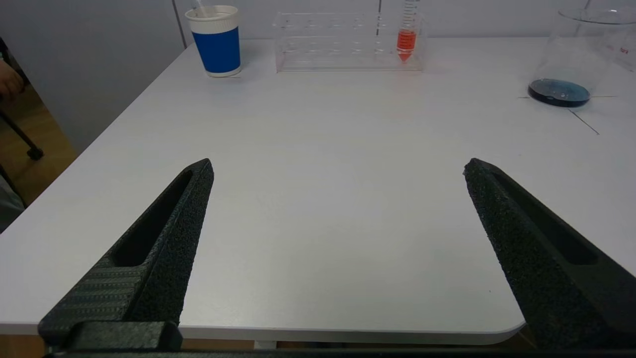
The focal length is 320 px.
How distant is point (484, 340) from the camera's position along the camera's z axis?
20.6cm

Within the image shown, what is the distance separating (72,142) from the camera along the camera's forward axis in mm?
937

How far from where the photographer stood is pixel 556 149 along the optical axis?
34.6 centimetres

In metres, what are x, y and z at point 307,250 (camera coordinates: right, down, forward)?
(-0.006, 0.059, 0.256)

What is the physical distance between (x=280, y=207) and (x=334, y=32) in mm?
388

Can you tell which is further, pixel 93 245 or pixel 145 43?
pixel 145 43

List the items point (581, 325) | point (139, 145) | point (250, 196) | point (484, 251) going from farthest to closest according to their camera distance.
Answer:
point (139, 145)
point (250, 196)
point (484, 251)
point (581, 325)

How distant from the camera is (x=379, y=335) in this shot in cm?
20.8

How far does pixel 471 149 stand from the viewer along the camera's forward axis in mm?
351

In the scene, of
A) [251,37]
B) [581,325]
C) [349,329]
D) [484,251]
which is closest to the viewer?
[581,325]

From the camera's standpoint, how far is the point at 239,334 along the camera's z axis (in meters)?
0.214

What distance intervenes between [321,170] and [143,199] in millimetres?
176

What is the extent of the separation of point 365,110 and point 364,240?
0.213 m

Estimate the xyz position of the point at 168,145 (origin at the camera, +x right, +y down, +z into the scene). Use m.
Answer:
(-0.172, -0.036, 0.375)

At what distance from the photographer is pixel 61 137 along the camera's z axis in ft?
6.104

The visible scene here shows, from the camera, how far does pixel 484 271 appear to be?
23.7 cm

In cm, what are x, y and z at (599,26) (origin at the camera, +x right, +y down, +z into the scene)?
(32.3, -17.0, 36.1)

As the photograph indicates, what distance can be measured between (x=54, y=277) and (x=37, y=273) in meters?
0.017

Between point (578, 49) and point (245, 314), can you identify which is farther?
point (578, 49)

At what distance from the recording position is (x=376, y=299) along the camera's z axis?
223 mm

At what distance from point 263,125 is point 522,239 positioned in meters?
0.348

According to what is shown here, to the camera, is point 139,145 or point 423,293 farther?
point 139,145

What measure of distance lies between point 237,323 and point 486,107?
395 mm
